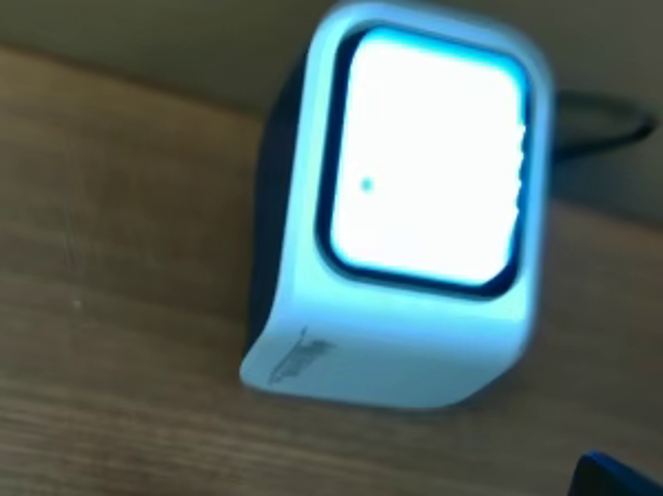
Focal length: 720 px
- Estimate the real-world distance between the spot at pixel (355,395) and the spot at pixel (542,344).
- about 100 millimetres
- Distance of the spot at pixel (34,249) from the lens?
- about 257 millimetres
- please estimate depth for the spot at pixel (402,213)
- about 239 millimetres
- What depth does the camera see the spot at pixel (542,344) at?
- about 331 millimetres
